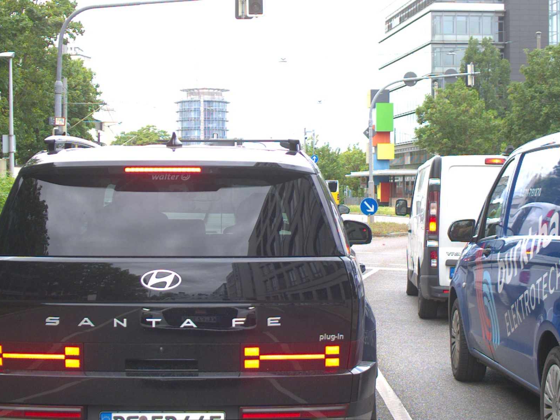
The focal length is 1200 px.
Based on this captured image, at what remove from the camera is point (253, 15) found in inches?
1108

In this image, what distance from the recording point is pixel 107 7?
28.7m

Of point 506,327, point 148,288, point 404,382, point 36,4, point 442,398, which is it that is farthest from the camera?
point 36,4

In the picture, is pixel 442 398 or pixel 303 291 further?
pixel 442 398

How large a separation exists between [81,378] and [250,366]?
27.9 inches

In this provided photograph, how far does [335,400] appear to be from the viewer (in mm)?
5140

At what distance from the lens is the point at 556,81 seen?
223 feet

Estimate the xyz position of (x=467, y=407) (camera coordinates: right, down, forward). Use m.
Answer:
(1.33, 1.39, 8.53)

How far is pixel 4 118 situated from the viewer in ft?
166

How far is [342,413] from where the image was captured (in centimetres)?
502

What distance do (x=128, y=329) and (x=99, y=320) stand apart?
137 millimetres

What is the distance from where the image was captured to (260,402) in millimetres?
4923

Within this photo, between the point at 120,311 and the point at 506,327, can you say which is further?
the point at 506,327

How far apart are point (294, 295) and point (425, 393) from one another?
4.40m

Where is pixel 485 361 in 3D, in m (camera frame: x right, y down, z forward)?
(1.54, 1.13, 9.01)

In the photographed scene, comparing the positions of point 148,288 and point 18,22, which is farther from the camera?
point 18,22

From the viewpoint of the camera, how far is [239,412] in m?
4.91

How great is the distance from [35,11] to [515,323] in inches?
1716

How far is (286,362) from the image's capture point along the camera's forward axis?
495 centimetres

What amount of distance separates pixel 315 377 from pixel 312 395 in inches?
5.8

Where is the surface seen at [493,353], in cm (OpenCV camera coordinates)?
(152, 102, 858)

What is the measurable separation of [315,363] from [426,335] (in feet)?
25.8

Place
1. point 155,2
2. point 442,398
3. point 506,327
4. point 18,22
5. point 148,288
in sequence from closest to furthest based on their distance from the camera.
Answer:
point 148,288 → point 506,327 → point 442,398 → point 155,2 → point 18,22
